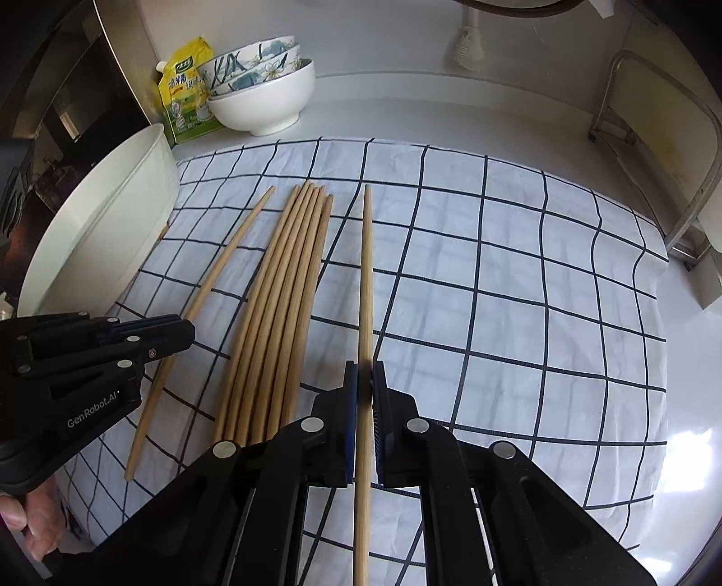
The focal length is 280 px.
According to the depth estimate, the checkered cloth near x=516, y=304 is 14.6 cm from the camera.
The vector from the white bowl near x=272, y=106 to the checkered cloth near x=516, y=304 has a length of 29.1 cm.
